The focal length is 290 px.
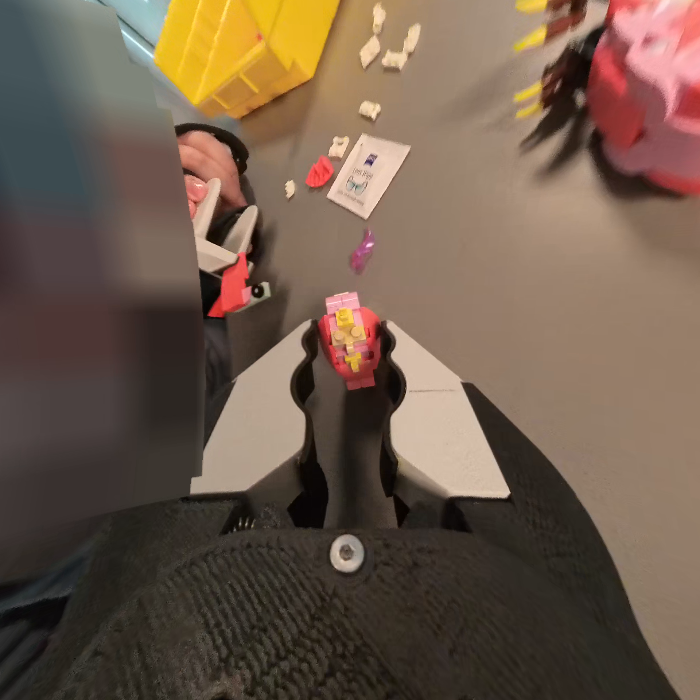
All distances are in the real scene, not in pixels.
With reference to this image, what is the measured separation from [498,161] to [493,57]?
6.8 cm

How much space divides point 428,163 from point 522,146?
0.171ft

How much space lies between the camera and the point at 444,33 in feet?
0.620

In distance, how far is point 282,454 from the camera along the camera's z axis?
7.2cm

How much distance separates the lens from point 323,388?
0.197 metres

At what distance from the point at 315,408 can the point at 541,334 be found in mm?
136

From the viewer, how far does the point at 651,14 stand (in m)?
0.087

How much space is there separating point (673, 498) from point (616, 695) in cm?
8.1

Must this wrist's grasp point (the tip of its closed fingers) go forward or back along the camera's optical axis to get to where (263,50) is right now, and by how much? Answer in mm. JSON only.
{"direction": "forward", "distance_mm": 104}

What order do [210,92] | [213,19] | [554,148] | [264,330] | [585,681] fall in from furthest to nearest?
[213,19] > [210,92] > [264,330] > [554,148] > [585,681]

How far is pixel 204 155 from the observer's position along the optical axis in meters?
0.217

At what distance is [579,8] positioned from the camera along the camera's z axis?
10.5cm

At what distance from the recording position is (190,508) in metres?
0.061

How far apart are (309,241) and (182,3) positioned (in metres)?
0.377

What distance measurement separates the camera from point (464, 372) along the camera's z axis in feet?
0.448

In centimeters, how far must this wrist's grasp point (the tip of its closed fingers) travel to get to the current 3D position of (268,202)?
22.0

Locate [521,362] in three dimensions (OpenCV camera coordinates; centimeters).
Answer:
(7.1, 0.5, 12.2)

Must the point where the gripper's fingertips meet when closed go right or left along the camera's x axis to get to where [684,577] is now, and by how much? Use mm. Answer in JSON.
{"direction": "right", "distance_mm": 96}

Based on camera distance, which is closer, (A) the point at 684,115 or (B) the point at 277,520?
(B) the point at 277,520

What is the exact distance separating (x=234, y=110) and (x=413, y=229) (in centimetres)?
36.1

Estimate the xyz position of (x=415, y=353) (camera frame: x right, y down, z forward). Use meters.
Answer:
(0.024, 0.001, 0.109)

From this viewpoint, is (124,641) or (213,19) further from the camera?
(213,19)

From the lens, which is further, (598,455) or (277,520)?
(598,455)

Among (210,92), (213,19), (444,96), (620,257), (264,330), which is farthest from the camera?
(213,19)

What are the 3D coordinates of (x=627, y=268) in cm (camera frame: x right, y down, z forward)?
(10.0, -3.0, 10.6)

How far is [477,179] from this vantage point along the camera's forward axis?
152 millimetres

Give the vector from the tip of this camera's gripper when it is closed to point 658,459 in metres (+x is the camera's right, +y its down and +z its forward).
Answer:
(0.096, 0.048, -0.062)
